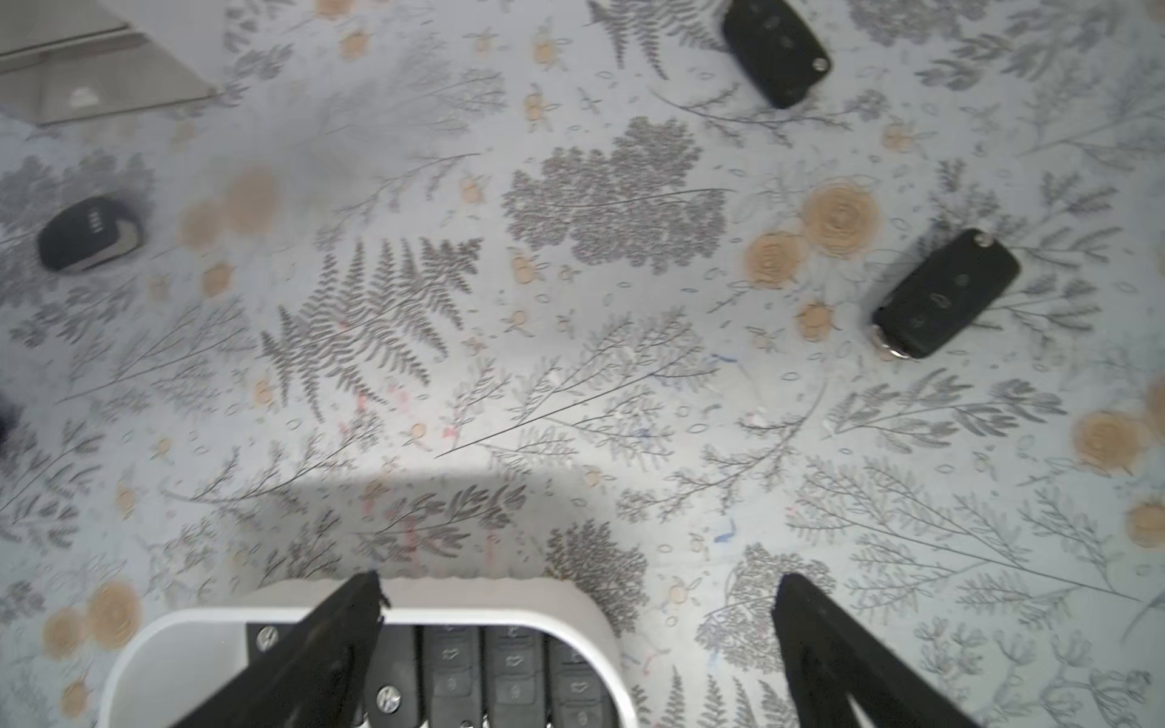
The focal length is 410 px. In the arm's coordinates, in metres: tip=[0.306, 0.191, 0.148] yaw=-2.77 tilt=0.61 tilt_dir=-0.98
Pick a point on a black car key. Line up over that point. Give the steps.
Black car key: at (965, 274)
Where the gripper would land: (615, 495)
Gap right in the image ≈ 0.171 m
Gap up in the image ≈ 0.106 m
Image right, in the arm's axes = (cos(yaw), sin(yaw)) = (cos(-2.77), sin(-2.77)) = (-0.932, -0.363)
Image up, in the arm's axes = (-sin(yaw), cos(yaw)) = (0.363, -0.932)
Move = gap right · image right + gap up · image up = 0.171 · (-0.932, -0.363) + 0.106 · (0.363, -0.932) = (-0.121, -0.161) m
New position = tip + move = (0.306, 0.191) + (-0.121, -0.161) = (0.185, 0.030) m
Length of the move = √((-0.121)² + (-0.161)²) = 0.201 m
Already lined up (within 0.02 m)? 0.201 ≥ 0.02, so no
